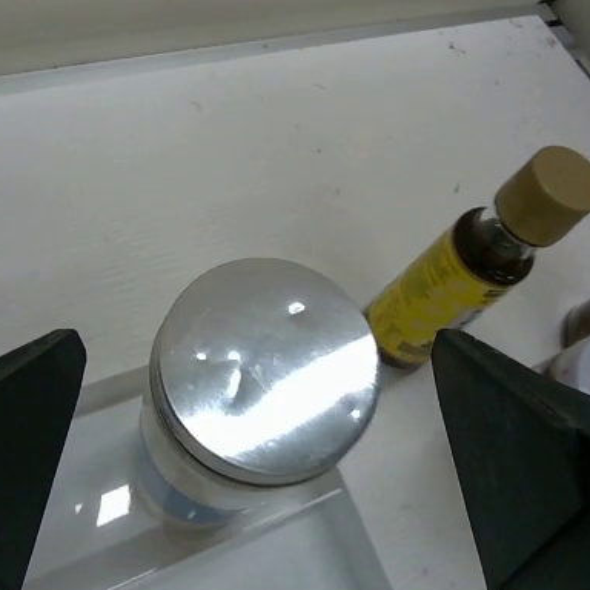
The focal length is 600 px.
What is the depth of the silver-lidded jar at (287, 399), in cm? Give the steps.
Actual size ~ 5.7 cm
Endpoints: (149, 377), (372, 414)
Size in the image = sqrt((372 - 149)**2 + (414 - 377)**2) = 226 px
Distance = focal length * actual size / size in the image = 600 * 5.7 / 226 = 15.1 cm
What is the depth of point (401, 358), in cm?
31.2
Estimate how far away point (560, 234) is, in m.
0.214
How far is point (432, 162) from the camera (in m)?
0.405
